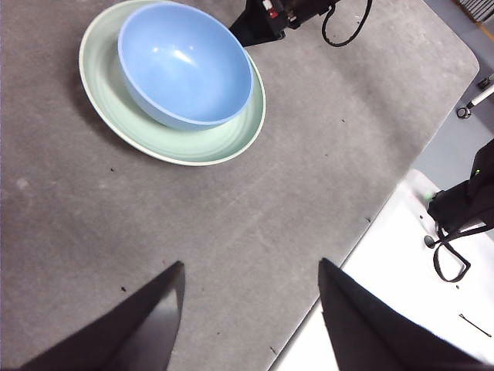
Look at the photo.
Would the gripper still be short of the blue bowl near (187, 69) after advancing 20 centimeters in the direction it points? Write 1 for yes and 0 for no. 1
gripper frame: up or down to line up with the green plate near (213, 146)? It's down in the gripper's frame.
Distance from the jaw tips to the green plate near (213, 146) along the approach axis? 301 millimeters forward.
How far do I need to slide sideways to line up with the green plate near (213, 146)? 48 millimeters to the left.
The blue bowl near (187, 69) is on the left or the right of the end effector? It's left for the blue bowl near (187, 69).
